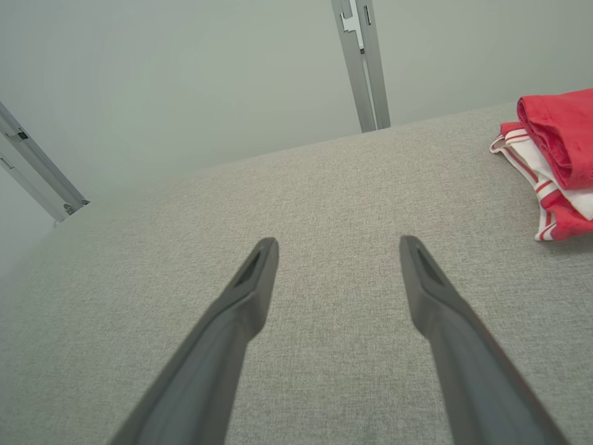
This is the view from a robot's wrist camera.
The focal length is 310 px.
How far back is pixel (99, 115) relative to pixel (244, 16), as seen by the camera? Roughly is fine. Just about 9 in.
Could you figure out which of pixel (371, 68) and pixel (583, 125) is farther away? The more distant is pixel (371, 68).
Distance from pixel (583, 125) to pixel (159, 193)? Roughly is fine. Roughly 21 in.
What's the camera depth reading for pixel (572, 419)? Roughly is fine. I'd estimate 5 in.
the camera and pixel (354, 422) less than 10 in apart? Yes.
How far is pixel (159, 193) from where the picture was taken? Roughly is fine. Maybe 21 in.
